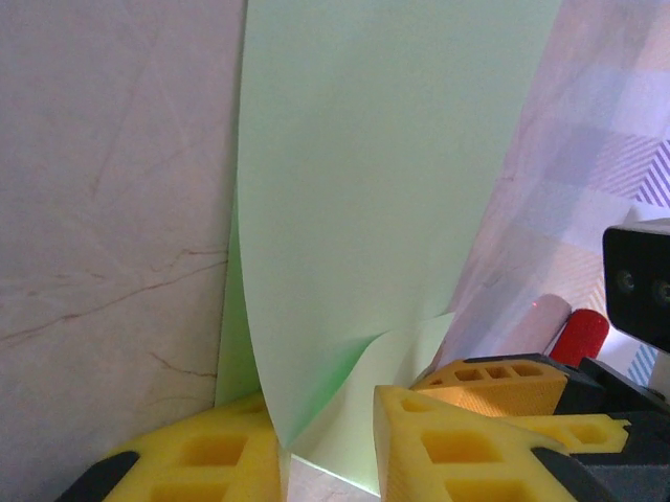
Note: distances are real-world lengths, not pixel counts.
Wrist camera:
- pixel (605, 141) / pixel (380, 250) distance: 235 mm
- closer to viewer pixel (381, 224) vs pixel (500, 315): pixel (381, 224)
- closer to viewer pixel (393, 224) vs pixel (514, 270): pixel (393, 224)
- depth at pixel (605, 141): 258 mm
